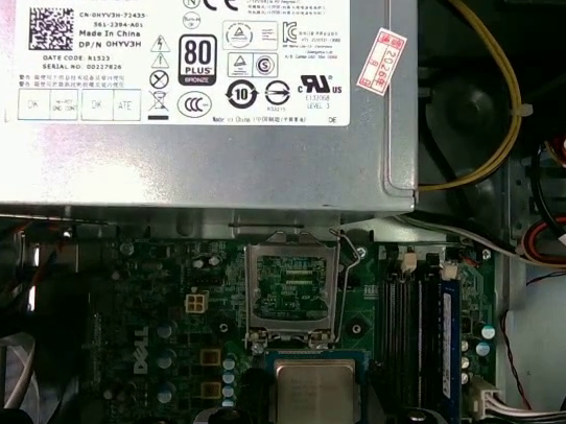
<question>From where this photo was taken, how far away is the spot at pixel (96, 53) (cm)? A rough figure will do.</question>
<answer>10 centimeters</answer>
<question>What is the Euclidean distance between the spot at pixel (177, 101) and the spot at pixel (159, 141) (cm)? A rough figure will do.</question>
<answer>1 centimeter</answer>
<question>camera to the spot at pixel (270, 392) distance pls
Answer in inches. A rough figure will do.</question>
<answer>6 inches</answer>
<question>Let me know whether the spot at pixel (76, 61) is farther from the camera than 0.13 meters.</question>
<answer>no</answer>
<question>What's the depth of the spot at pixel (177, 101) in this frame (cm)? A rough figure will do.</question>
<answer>10 centimeters</answer>
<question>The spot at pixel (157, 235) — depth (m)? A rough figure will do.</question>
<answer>0.24 meters</answer>
